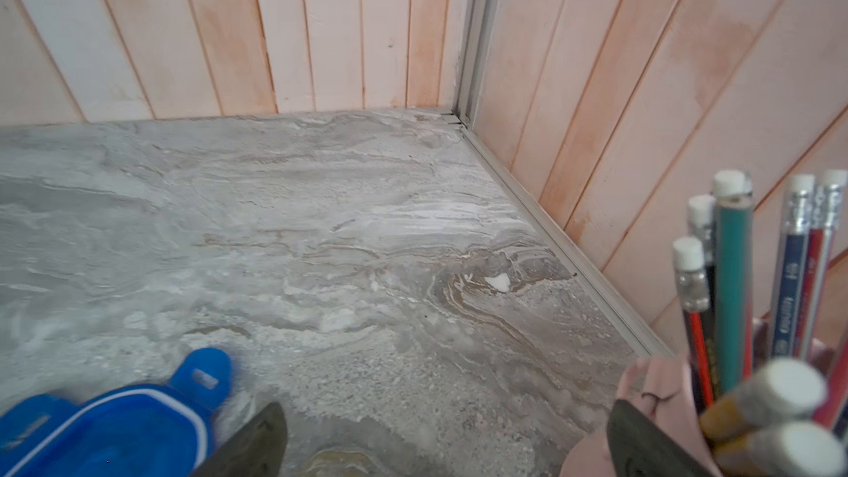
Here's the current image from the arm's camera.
### Gripper-frame vertical error to the lid @ (99,452)?
Down 78 mm

### how far left or right do the fingers have to go to be in line with the lid @ (99,452)
Left 177 mm

### How far into the scene is the lid @ (99,452), counting from the camera?
~165 mm

